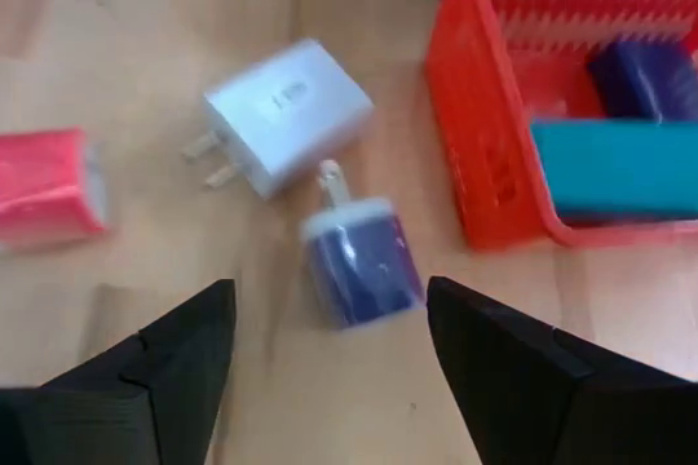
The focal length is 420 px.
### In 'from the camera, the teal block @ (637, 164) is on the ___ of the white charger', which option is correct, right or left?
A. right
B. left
A.

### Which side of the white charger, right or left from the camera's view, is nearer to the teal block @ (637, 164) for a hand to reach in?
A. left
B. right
B.

